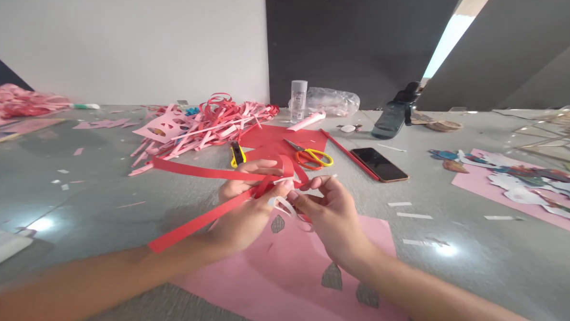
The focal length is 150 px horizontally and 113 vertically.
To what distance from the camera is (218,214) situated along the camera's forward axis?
165mm

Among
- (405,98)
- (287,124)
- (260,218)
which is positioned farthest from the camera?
(287,124)

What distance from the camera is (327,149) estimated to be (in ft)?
1.572

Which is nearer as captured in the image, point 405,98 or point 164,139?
point 405,98

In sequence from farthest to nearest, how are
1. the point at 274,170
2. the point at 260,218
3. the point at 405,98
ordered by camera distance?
1. the point at 405,98
2. the point at 274,170
3. the point at 260,218

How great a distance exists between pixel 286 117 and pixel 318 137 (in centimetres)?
25.9

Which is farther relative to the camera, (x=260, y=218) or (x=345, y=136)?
(x=345, y=136)

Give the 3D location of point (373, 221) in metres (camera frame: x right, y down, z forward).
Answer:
(0.165, 0.149, 0.273)

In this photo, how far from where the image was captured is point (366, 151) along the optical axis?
2.197ft

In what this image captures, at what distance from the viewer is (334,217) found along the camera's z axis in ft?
0.565

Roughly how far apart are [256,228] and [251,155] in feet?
1.046

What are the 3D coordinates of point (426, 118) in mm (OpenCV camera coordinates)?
(693, -270, 705)

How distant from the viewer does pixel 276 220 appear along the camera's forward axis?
27.8 centimetres

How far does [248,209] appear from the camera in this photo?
0.183 m

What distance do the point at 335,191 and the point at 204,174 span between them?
17.2 cm

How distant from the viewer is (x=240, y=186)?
0.200 meters

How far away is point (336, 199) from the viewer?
0.646 ft

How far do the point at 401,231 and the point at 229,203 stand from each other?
0.297m

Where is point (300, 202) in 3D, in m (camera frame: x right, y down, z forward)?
(0.021, 0.075, 0.203)

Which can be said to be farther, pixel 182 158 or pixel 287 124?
pixel 287 124

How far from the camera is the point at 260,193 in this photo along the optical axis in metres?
0.208

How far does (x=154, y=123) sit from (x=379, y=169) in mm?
861

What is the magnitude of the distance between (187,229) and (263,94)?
872mm
